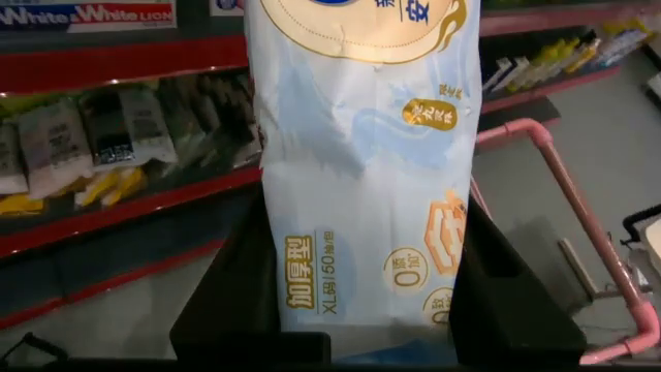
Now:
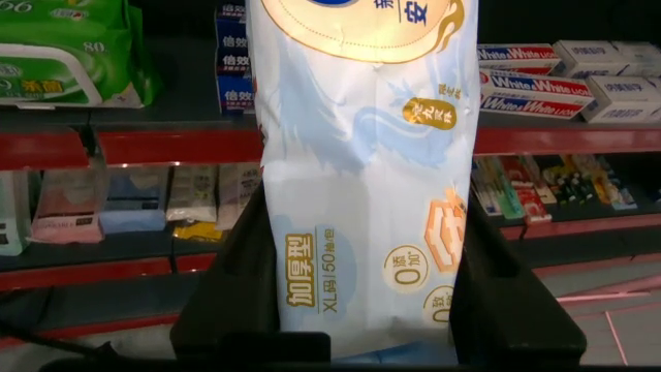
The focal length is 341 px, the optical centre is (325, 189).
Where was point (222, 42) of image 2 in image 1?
out of view
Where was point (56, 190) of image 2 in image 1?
out of view
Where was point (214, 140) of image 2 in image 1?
out of view
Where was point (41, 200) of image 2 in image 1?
out of view
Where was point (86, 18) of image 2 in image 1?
out of view
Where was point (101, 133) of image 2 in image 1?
out of view
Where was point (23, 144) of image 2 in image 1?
out of view
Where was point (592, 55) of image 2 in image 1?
out of view
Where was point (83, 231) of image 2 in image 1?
out of view
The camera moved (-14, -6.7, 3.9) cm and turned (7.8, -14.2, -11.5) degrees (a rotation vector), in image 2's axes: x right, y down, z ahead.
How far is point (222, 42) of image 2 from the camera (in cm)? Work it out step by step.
Same point in image 1: out of view, so can't triangulate
Depth ≈ 36.0 cm
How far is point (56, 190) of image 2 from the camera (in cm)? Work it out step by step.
Same point in image 1: out of view, so can't triangulate
Depth ≈ 68.4 cm
